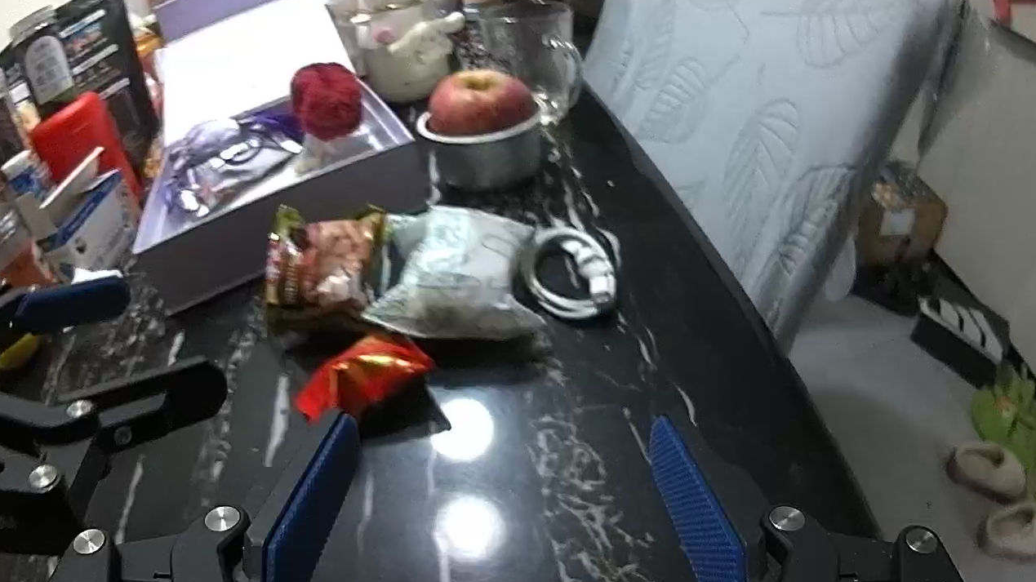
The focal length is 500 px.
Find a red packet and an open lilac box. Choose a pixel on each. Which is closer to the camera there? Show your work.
Red packet: pixel (369, 372), depth ≈ 22.0 cm
Open lilac box: pixel (229, 242), depth ≈ 31.1 cm
Compare the depths: 22.0 < 31.1
Answer: red packet
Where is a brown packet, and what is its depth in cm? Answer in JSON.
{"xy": [324, 266], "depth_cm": 25.7}
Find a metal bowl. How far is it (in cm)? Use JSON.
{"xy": [482, 163], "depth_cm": 34.6}
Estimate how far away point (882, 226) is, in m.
1.125
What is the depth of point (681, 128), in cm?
49.3
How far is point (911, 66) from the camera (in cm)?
22.5
